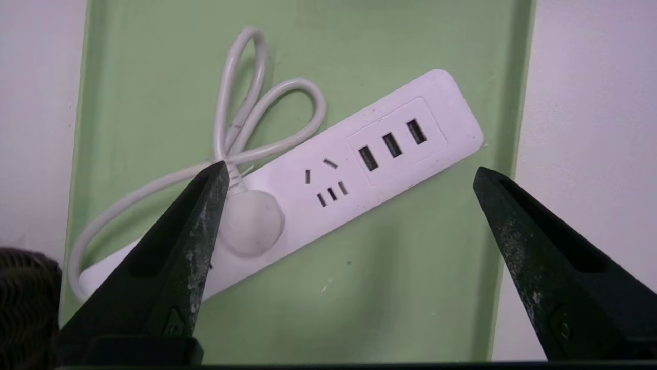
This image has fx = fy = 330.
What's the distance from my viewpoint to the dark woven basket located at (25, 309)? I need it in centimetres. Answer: Roughly 18.5 cm
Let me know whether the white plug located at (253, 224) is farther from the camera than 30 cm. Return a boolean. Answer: False
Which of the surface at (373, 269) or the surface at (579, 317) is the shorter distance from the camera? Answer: The surface at (579, 317)
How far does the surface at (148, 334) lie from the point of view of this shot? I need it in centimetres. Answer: Roughly 6.3 cm
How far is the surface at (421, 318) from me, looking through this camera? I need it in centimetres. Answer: Roughly 20.2 cm
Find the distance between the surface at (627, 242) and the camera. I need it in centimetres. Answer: Roughly 19.3 cm
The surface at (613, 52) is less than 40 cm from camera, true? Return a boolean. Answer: True
